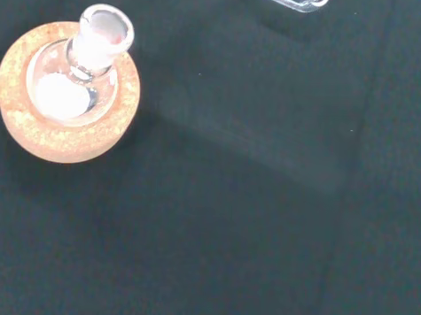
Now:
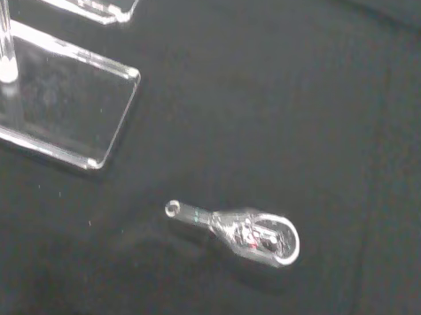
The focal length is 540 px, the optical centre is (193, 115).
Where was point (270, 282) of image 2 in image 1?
[297, 28]
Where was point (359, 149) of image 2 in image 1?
out of view
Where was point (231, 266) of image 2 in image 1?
[258, 8]
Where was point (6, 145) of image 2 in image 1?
out of view
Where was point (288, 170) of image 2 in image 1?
out of view
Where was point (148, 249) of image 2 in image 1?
out of view
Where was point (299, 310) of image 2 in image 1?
[325, 56]
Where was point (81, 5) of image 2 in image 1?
out of view
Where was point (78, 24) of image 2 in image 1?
out of view
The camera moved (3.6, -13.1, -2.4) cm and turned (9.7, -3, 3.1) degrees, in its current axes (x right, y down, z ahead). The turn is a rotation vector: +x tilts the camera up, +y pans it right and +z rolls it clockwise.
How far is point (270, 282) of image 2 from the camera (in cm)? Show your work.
Match in image 1: (297, 28)
Lens distortion: small
Corrected for the turn = (297, 28) rotated by (-9.7, 3, -3.1) degrees = (323, 113)
Shift in y = 113 - 282 = -169 px
Pixels from centre = 113 - 115 = -2 px
Depth = (focal length * move down - pixels from centre * move ahead) / shift = (540 * (-13.1) - (-2) * (-2.4)) / (-169) = (-7074 - 4.8) / (-169) = -7078.8 / (-169) = 41.9 cm
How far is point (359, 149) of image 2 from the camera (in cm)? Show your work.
Match in image 1: out of view, so can't triangulate
Estimated depth ~ 49.5 cm
